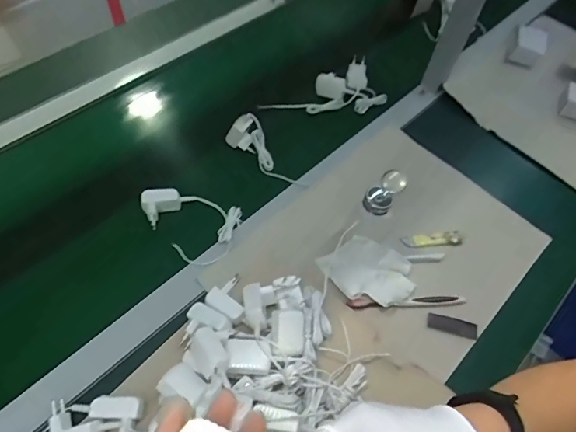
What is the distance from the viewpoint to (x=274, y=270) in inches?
27.10

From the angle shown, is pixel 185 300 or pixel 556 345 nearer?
pixel 185 300

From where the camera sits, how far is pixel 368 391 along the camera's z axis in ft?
1.92

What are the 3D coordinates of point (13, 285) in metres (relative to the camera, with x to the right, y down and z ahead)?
(-0.390, 0.099, 0.616)

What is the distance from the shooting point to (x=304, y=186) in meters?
0.77

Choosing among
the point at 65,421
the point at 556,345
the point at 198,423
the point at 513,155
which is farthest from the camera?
the point at 556,345

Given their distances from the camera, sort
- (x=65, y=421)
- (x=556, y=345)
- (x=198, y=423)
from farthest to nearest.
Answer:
1. (x=556, y=345)
2. (x=65, y=421)
3. (x=198, y=423)

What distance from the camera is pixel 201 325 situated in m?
0.58

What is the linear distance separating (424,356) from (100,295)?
48.1cm

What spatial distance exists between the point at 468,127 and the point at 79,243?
2.481 feet

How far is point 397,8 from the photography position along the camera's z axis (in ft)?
3.18

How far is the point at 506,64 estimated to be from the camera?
110.0cm

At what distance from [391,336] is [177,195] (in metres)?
0.40

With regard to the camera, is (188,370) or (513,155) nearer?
(188,370)

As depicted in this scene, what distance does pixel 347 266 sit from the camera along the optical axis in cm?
66.8

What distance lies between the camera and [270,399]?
523 millimetres

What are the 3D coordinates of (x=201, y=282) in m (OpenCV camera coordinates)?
(-0.130, 0.100, 0.654)

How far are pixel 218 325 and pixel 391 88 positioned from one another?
2.000 ft

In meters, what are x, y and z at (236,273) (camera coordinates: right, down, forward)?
(-0.076, 0.086, 0.643)

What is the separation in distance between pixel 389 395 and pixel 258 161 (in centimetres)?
44.5

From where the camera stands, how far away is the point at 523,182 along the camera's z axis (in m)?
0.83

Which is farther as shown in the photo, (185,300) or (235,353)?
(185,300)

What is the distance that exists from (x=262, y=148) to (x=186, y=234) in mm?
214
